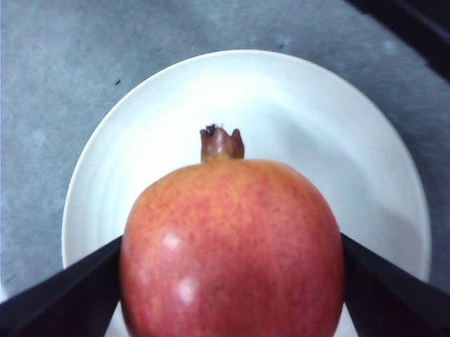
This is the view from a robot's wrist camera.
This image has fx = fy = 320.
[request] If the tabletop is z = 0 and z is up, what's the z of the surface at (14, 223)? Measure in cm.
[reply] about 0.0 cm
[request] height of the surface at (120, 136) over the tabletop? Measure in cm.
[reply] about 1.8 cm
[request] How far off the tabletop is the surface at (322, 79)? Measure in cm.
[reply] about 2.1 cm
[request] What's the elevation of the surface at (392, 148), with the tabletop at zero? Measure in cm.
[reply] about 1.8 cm
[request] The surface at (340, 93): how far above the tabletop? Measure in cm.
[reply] about 2.1 cm
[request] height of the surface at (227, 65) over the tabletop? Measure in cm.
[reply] about 2.0 cm
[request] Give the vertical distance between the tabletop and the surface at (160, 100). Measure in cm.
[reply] about 1.7 cm
